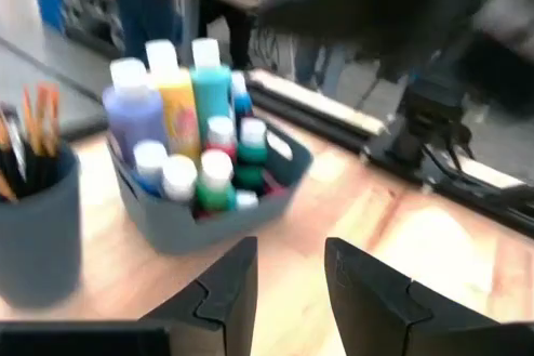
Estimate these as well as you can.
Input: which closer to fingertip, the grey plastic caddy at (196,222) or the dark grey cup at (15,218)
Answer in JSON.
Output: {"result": "dark grey cup"}
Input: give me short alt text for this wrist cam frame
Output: Art supplies on a wooden tabletop
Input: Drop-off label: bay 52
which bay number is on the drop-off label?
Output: Bay 52
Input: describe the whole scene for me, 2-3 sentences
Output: A light wood table holds a grey container packed with white-capped bottles in purple, yellow, teal, red and green, next to a grey cup of brushes or similar tools on the left. Two black gripper fingers come in from the bottom edge with nothing between them. Black rails and other equipment are blurred in the background.
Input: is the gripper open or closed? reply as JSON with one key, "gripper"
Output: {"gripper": "open"}
